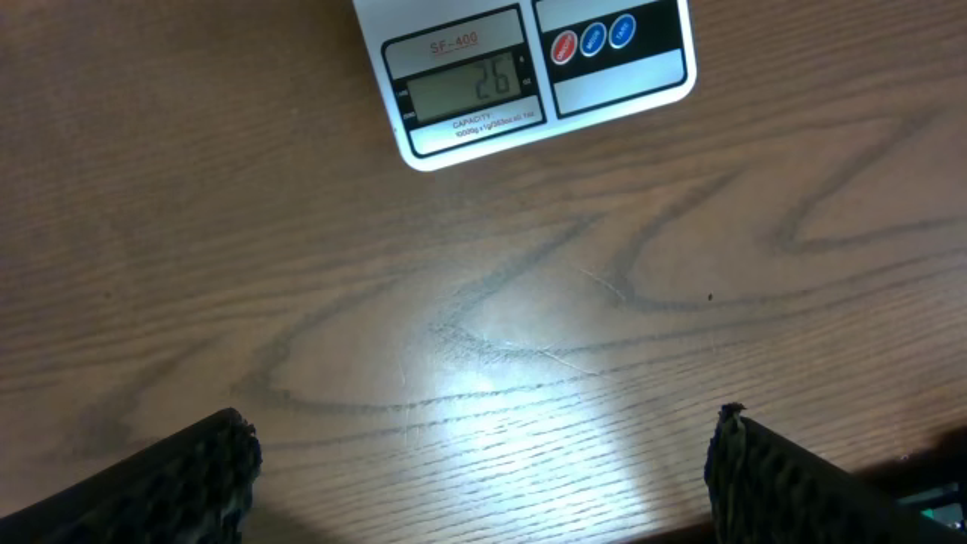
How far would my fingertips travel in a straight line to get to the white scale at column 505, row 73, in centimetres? 19.0 cm.
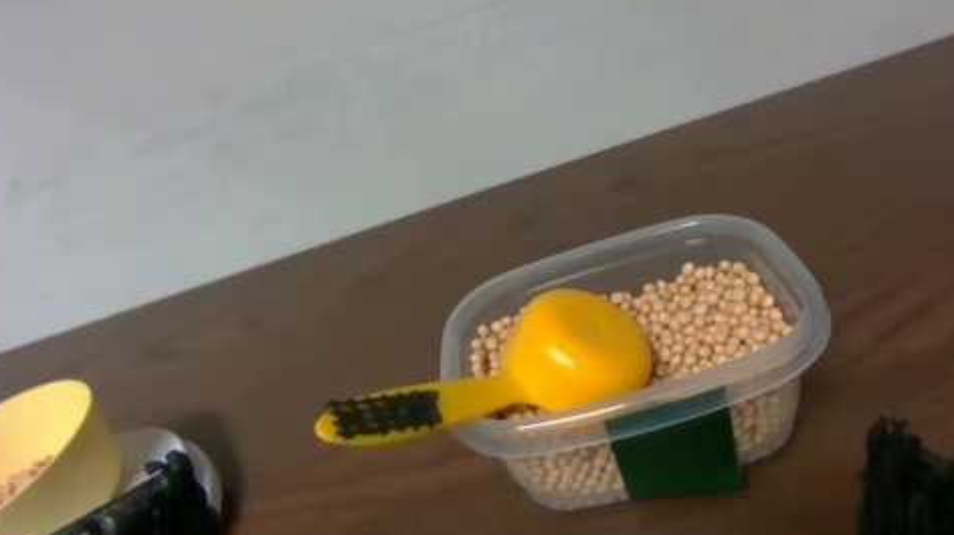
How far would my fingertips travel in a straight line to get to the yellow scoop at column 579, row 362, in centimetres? 17.5 cm.
